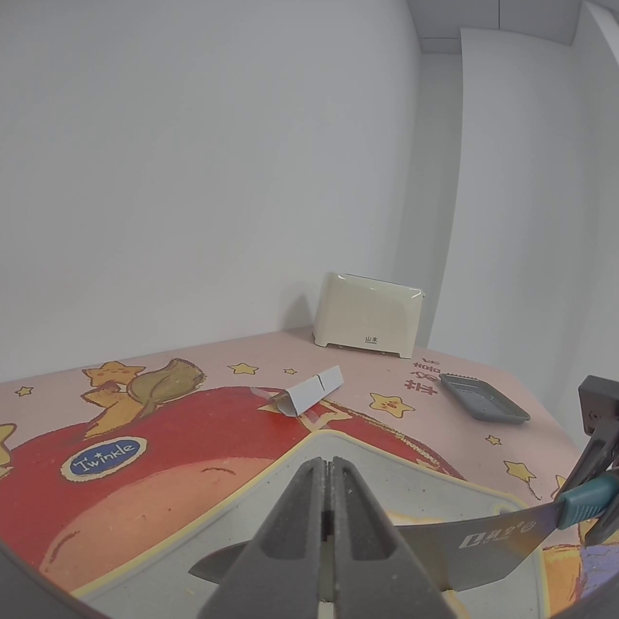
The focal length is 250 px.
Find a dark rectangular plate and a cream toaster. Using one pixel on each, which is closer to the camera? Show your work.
Dark rectangular plate: pixel (483, 397), depth ~ 39.2 cm
Cream toaster: pixel (368, 313), depth ~ 53.8 cm
Depths: 39.2 < 53.8
Closer to the camera: dark rectangular plate
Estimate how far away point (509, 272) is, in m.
1.094
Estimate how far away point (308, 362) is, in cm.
43.0
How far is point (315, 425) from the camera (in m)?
0.246
